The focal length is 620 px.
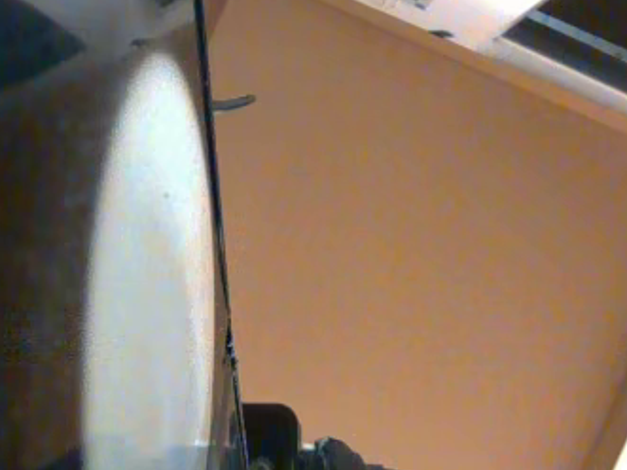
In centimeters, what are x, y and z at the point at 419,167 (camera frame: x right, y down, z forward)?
(14.7, -9.5, 89.9)

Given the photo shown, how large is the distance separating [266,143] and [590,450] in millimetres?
636

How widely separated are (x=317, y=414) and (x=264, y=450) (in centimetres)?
71.9

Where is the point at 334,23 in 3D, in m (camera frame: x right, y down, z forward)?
(0.028, -0.308, 0.915)

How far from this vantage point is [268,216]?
0.90 metres

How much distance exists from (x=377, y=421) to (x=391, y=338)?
0.405 ft

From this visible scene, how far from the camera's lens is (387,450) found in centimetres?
90.0

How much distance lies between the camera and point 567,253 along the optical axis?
900 mm

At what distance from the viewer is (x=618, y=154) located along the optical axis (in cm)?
90.3

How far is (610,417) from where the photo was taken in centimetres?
90.3

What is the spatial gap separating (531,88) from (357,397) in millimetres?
501

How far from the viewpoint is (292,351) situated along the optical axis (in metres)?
0.90

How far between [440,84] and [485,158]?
0.12m

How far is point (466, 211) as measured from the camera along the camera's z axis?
898 millimetres

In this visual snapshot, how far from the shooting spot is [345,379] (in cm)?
89.8

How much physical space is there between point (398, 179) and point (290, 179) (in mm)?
154

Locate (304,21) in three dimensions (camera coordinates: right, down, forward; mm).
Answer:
(-17, -313, 917)

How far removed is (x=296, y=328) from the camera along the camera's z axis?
0.90 metres
